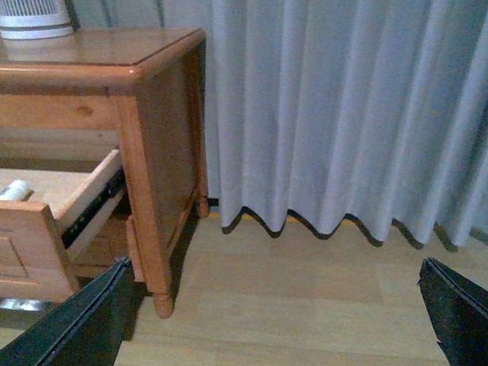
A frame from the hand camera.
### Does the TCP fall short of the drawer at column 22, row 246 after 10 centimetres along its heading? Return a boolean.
True

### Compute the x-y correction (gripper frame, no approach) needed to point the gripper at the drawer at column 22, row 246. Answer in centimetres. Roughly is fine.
Move the gripper 24 centimetres left and 16 centimetres down.

